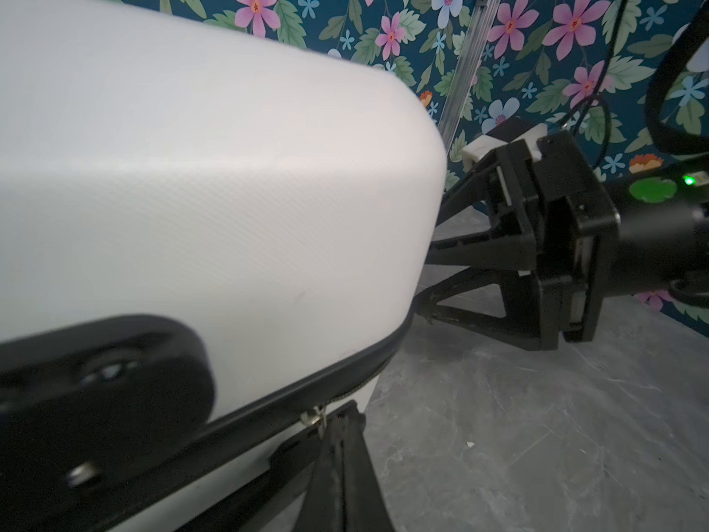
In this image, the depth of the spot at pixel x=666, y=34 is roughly 460 mm.
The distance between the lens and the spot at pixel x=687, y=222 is 129 mm.
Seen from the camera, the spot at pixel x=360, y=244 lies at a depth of 86 mm.
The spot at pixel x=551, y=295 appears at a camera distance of 148 mm.
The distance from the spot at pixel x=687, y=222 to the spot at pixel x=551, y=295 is 56 mm.
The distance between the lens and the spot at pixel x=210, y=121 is 60 mm.
